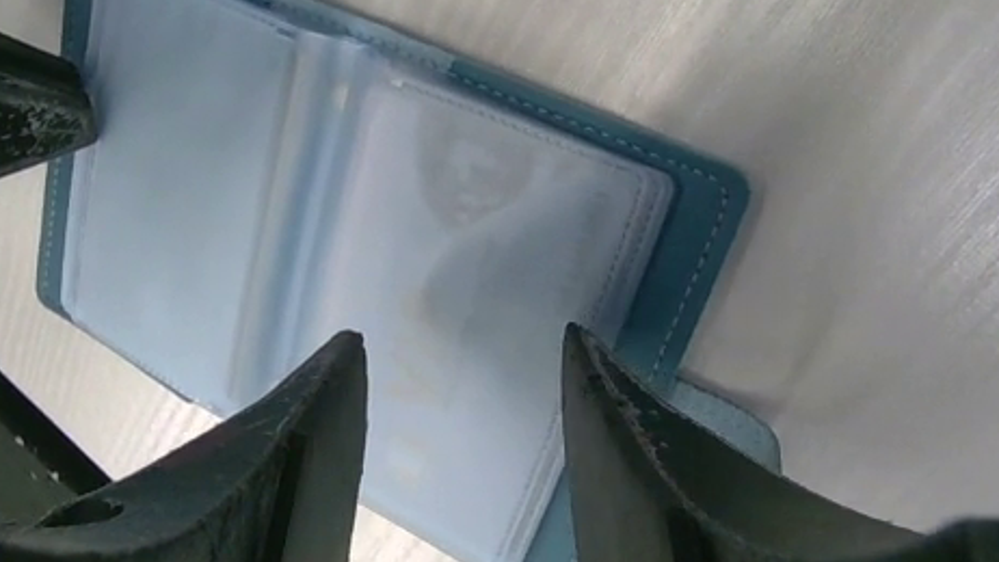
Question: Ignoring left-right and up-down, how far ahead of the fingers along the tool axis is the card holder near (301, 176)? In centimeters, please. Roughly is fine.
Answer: Ignoring sideways offset, the card holder near (301, 176) is ahead of the fingertips along the gripper's pointing direction by 4 centimeters.

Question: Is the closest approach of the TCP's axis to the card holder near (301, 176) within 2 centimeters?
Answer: No

